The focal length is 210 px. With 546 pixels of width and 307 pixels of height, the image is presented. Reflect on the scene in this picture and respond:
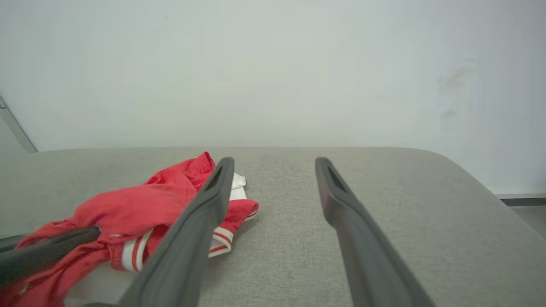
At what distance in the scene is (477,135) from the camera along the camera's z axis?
1.943 ft

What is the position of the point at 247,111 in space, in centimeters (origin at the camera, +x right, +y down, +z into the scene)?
(-7.1, -11.2, 59.9)

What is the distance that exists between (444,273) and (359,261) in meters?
0.24

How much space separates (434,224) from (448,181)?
0.13 meters

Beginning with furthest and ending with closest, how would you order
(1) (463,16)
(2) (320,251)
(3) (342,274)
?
(1) (463,16)
(2) (320,251)
(3) (342,274)

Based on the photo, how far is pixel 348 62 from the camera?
51.8cm

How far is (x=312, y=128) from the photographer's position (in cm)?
60.9

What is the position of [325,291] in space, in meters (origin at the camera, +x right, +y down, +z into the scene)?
(0.053, 0.139, 0.202)

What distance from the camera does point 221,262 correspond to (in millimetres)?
231

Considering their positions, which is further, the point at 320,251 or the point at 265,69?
the point at 265,69

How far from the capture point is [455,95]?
1.784 feet

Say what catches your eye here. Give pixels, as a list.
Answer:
- garment (141,205)

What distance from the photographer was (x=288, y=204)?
0.30 m

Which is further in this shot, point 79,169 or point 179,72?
point 179,72

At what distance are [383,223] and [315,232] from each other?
94 millimetres

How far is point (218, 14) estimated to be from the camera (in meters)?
0.49

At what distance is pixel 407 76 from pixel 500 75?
0.25 meters

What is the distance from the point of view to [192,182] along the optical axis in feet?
1.09
